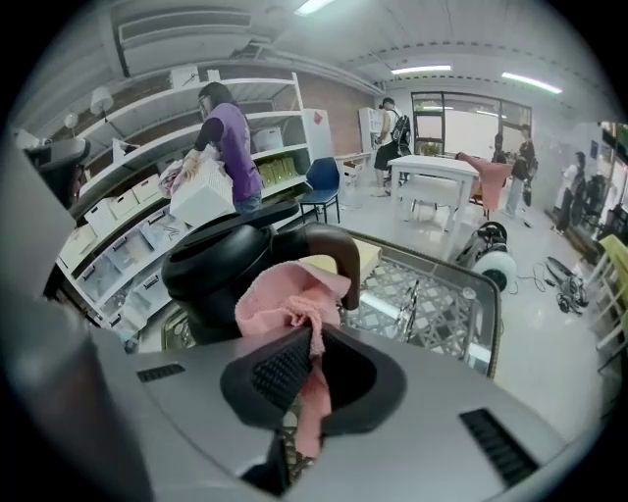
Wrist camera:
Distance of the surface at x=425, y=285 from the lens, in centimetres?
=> 27 cm
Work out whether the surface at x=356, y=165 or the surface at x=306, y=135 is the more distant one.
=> The surface at x=356, y=165
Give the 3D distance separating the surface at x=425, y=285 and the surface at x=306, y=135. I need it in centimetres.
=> 211 cm
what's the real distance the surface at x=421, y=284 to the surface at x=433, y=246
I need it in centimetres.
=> 138 cm
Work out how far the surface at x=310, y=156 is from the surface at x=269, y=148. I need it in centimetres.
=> 58 cm
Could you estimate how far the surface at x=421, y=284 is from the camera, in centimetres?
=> 28 cm
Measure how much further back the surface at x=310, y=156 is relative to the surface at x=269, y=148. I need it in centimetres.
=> 35 cm
